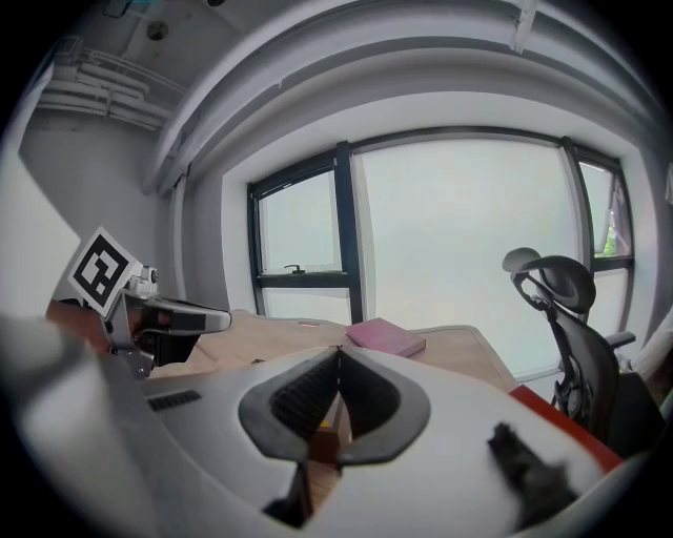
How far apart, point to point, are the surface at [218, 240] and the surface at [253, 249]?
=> About 0.308 m.
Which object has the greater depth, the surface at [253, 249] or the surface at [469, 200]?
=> The surface at [253, 249].
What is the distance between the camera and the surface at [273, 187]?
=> About 1.169 m.
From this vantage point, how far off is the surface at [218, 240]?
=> About 1.070 m.
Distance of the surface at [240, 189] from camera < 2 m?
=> Yes.
